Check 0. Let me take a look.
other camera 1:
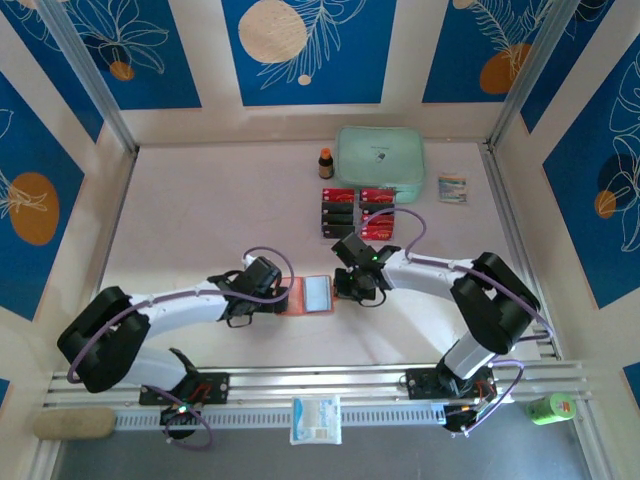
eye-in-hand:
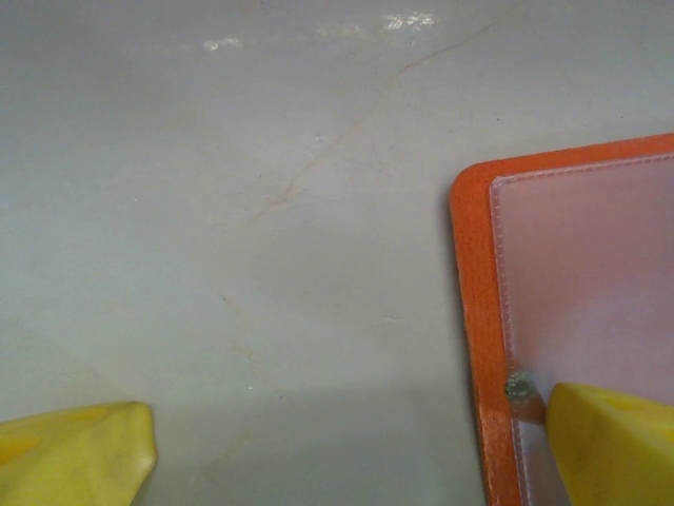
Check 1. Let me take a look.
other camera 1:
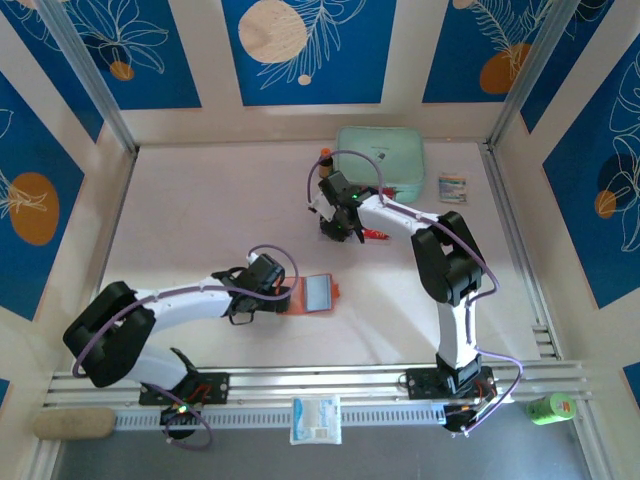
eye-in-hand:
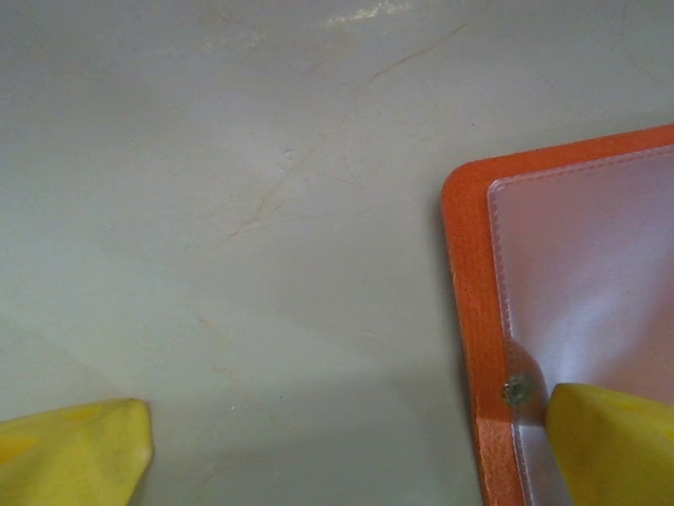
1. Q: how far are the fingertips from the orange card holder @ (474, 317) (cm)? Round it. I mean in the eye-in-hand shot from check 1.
4 centimeters
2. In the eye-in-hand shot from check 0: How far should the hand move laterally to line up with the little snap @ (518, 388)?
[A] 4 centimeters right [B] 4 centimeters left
[A] 4 centimeters right
